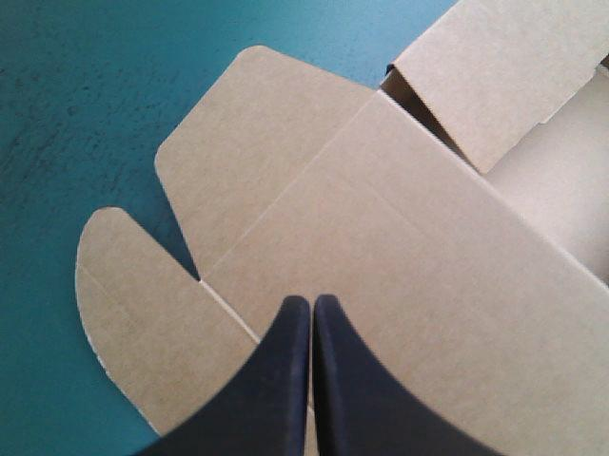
> I want to know how far the raised wall at pixel 495,76 is from the camera. In cm, please. Digits only.
32.0
> What's the distance to the spot at 545,218 from the camera position, in cm? Digits only.
37.7
> How much is the distance from the spot at 350,35 to the raised wall at pixel 495,76, in cm? Digits only.
15.5
> How much more distant from the viewpoint is the spot at 350,35 than the spot at 424,105, in cm? Digits only.
10.9
> Find the distance between the spot at 153,179 and the camera. In cm, please. Digits only.
39.7
